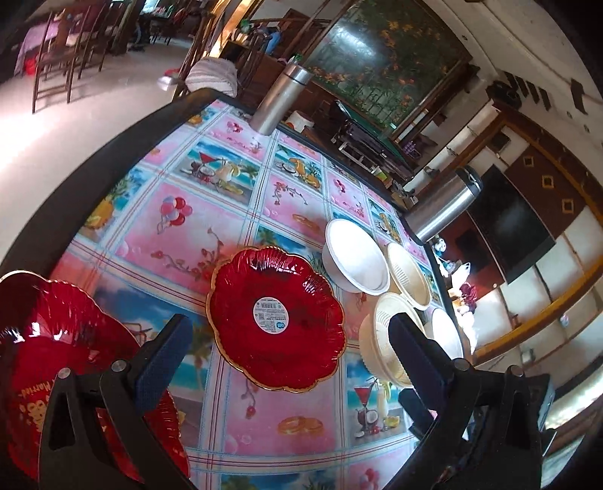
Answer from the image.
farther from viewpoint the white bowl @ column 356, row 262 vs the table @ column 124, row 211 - the white bowl
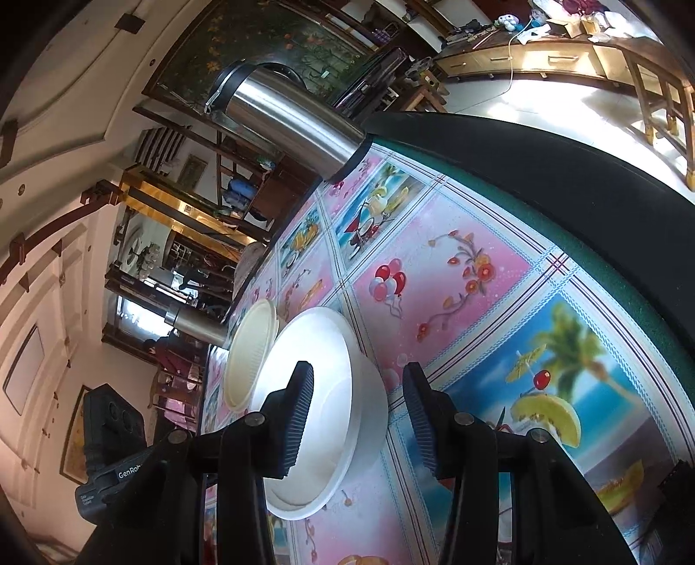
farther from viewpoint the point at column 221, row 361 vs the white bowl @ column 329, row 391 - the point at column 221, row 361
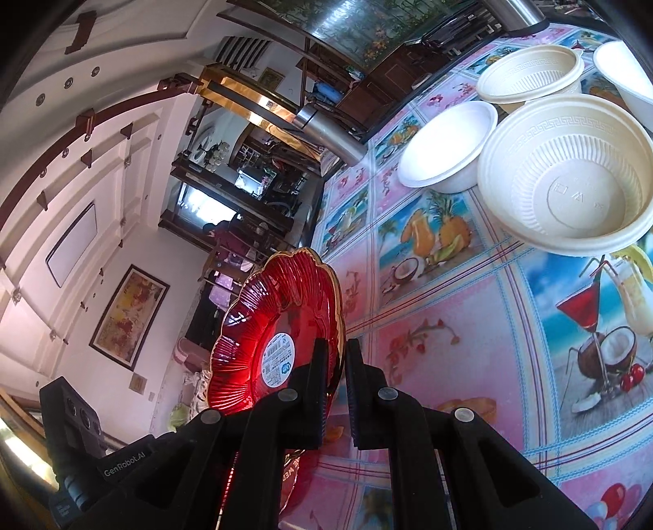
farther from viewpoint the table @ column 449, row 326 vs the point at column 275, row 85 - the point at column 275, row 85
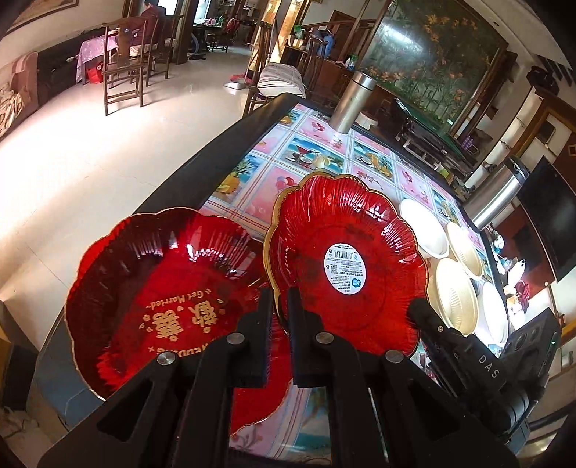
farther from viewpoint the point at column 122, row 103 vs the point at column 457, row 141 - the point at column 457, row 141
